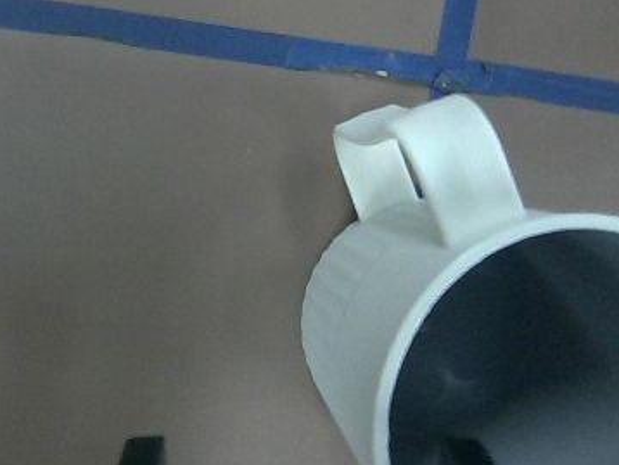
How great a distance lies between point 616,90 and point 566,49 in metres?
0.02

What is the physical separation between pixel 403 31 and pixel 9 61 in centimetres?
11.5

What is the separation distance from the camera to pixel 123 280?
0.761ft

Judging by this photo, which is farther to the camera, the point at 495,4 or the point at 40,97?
the point at 495,4

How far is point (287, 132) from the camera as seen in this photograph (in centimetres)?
23.6

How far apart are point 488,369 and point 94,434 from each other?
118mm

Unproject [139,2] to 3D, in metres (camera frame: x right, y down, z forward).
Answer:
(-0.049, -0.066, 0.224)

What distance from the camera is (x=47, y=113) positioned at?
0.22 m

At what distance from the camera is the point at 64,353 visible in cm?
23.1

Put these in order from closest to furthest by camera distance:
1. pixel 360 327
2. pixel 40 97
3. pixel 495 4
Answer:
pixel 360 327 < pixel 40 97 < pixel 495 4

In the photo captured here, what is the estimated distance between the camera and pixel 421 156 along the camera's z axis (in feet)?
0.52

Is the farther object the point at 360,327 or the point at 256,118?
the point at 256,118

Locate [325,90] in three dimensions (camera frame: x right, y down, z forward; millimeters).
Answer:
(5, -42, 236)

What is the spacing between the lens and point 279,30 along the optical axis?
23.2 cm

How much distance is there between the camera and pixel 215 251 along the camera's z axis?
23.6 centimetres

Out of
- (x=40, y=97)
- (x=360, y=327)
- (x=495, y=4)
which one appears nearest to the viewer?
(x=360, y=327)

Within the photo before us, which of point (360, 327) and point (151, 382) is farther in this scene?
point (151, 382)

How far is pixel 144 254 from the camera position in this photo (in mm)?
232

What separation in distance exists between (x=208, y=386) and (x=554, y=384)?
98mm

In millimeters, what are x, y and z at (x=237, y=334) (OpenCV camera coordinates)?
(-22, 30, 240)

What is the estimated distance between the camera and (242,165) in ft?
0.77

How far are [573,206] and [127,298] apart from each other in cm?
13.8

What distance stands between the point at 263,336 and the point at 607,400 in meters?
0.09
